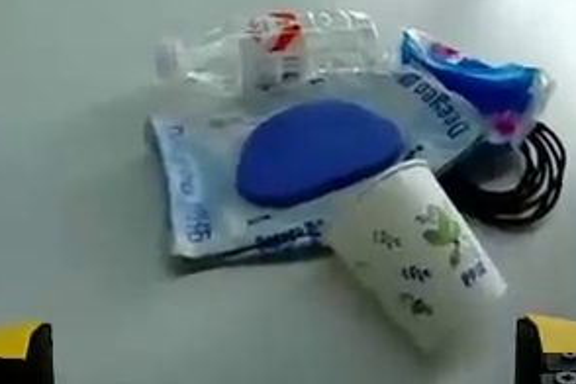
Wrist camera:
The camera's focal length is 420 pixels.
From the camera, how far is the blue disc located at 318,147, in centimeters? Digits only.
26.7
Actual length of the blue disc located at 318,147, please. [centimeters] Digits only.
11.0
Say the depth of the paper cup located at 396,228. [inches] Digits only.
7.1
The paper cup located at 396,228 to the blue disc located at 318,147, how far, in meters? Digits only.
0.099
